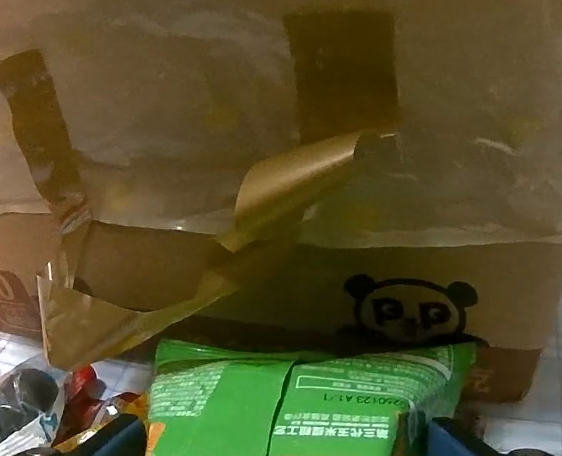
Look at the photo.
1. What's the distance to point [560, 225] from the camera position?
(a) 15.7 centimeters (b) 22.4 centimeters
(a) 15.7 centimeters
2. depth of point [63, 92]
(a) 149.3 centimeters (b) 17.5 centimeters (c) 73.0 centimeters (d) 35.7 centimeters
(b) 17.5 centimeters
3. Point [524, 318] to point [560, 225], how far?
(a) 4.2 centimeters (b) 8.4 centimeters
(a) 4.2 centimeters
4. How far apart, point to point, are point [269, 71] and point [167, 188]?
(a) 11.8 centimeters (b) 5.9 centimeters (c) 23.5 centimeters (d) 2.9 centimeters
(b) 5.9 centimeters
